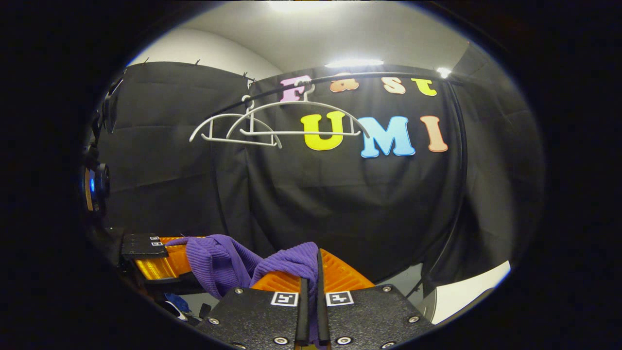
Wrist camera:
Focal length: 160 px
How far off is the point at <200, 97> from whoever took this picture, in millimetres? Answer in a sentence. The point at <200, 97> lies at roughly 754 millimetres from the camera.
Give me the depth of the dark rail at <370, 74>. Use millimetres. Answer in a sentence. The dark rail at <370, 74> lies at roughly 294 millimetres from the camera.
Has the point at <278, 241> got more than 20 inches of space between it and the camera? yes
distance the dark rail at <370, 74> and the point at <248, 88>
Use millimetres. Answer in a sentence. From the dark rail at <370, 74> to the point at <248, 88> it is 1338 millimetres.
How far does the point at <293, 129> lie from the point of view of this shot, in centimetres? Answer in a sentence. The point at <293, 129> sits 106.2 centimetres from the camera.
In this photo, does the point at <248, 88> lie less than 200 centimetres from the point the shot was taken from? yes
